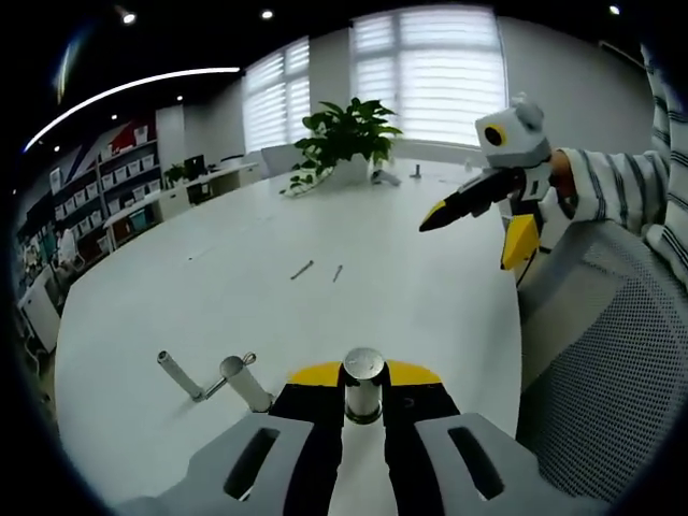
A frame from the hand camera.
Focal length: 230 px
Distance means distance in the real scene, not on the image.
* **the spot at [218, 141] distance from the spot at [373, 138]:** 4.743 m
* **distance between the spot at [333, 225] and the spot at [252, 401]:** 0.406 m
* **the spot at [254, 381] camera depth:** 0.137 m
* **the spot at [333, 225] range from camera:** 0.495 m
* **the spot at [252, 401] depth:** 0.137 m
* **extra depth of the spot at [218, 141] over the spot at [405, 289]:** 3.393 m
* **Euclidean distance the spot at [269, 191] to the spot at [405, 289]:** 0.790 m
